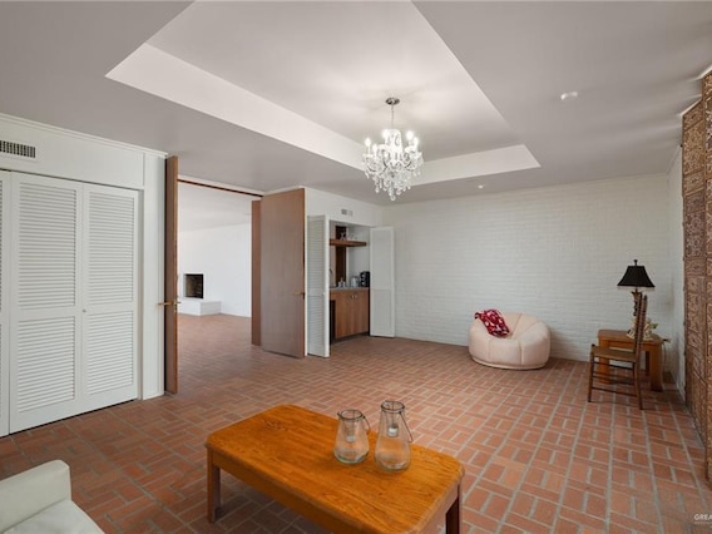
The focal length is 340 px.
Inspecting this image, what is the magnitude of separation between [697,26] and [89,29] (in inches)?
124

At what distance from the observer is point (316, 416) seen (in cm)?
206

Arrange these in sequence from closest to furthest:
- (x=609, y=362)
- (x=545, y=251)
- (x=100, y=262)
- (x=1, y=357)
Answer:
(x=1, y=357), (x=100, y=262), (x=609, y=362), (x=545, y=251)

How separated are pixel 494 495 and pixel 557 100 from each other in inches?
107

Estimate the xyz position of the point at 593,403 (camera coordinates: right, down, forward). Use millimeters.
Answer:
(2346, 1339, 3291)

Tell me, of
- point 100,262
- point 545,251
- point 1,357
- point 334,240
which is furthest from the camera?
point 334,240

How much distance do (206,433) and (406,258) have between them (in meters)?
4.60

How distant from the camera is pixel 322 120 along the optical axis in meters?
3.55

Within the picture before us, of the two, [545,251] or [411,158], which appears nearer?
[411,158]

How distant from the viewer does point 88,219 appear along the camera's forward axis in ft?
10.5

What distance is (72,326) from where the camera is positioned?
3.12 meters

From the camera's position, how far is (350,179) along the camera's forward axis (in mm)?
4781

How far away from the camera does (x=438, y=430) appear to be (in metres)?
2.77

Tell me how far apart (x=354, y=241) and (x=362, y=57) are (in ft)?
14.6

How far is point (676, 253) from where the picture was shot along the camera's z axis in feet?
12.2

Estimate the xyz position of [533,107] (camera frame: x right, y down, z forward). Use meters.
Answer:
(1.38, -1.25, 2.61)

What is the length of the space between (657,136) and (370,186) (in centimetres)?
333

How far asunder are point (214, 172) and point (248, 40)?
95.6 inches

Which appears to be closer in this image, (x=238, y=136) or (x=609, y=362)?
(x=238, y=136)

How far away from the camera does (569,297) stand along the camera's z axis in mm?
4885

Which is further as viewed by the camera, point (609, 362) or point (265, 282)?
point (265, 282)

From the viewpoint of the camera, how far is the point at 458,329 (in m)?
5.87

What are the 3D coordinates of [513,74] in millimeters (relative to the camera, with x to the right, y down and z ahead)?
(1025, -1250, 2181)
